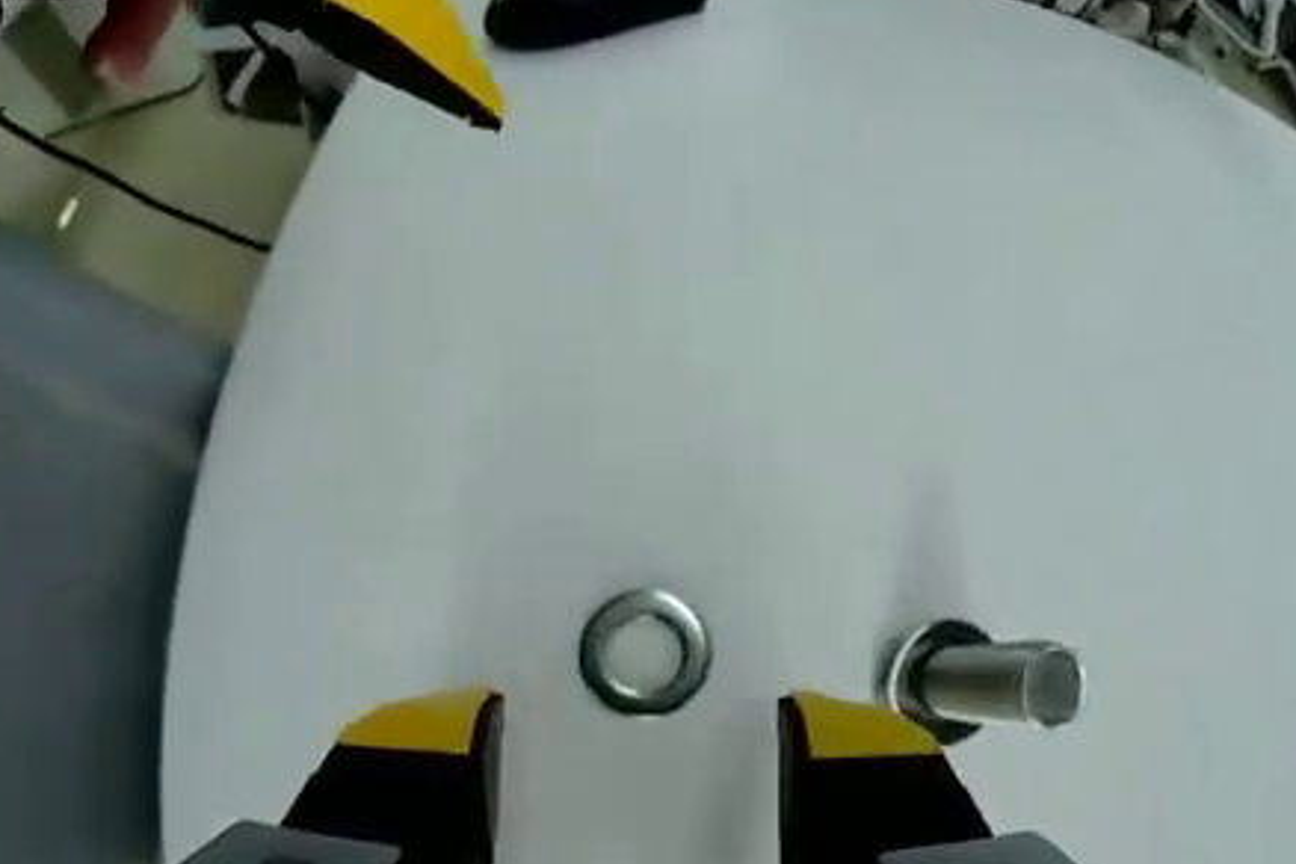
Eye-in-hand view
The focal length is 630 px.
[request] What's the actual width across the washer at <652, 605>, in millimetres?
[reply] 35 millimeters
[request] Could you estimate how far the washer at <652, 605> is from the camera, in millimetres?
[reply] 164 millimeters
